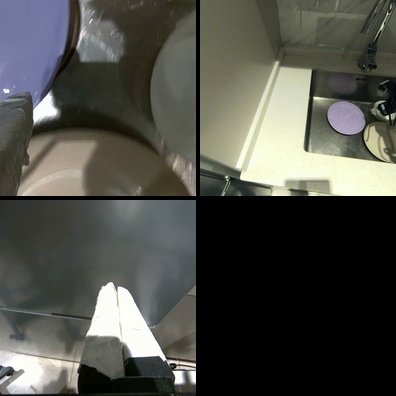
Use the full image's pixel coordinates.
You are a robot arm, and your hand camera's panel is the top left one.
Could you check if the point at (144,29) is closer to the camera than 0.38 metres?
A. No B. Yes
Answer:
B
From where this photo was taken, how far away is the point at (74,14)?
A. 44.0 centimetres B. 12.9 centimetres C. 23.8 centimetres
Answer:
C
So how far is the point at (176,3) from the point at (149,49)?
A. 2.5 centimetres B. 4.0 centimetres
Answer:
B
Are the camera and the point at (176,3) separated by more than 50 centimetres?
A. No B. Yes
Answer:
A
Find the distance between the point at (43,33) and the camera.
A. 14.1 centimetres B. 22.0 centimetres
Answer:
B
